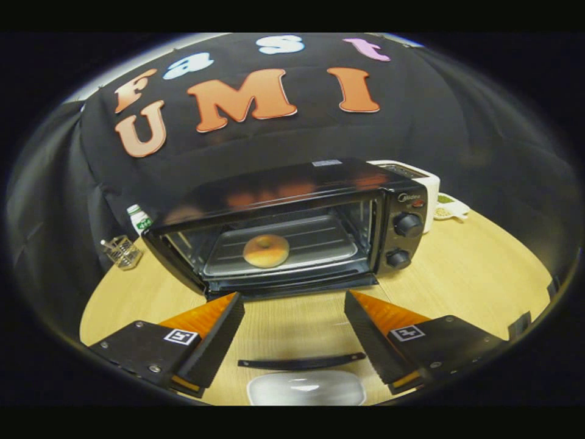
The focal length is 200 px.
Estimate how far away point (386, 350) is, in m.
0.067
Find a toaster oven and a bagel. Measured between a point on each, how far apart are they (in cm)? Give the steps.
Toaster oven: pixel (287, 225), depth ~ 39.7 cm
Bagel: pixel (265, 250), depth ~ 28.6 cm
Gap across the image ~ 5.1 cm
Depth gap = 39.7 - 28.6 = 11.1 cm
Straight-line distance = sqrt(gap across the image**2 + depth gap**2) = sqrt(5.1**2 + 11.1**2) = 12.2 cm
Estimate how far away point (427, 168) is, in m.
0.777
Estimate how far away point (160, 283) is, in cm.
38.5
